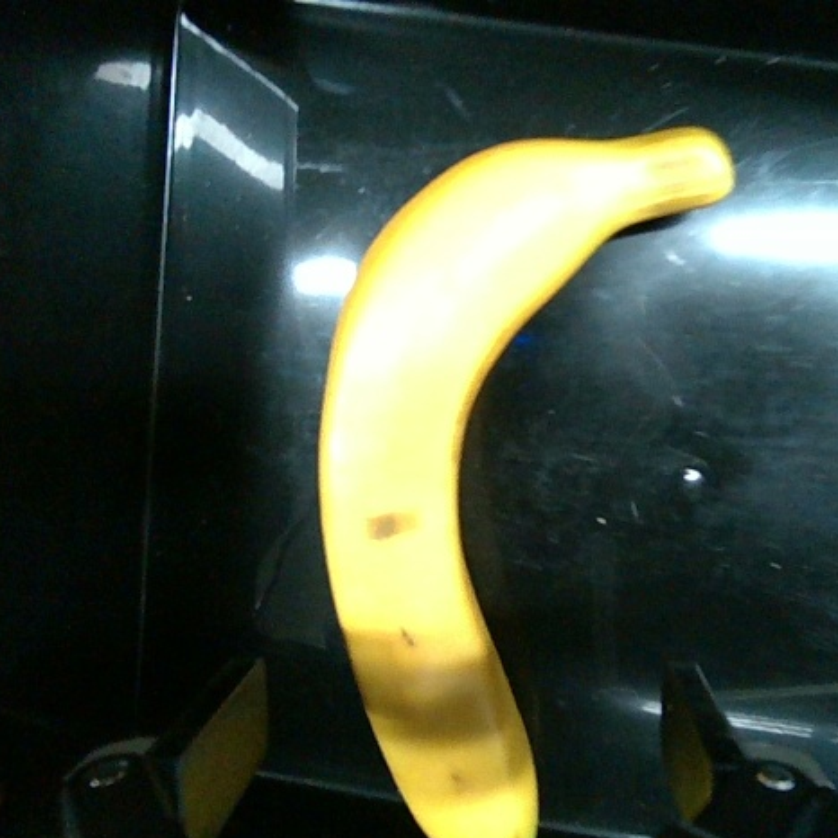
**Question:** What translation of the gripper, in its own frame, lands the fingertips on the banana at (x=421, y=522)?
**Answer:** 0.8 centimetres left, 4.5 centimetres up, 0.9 centimetres back

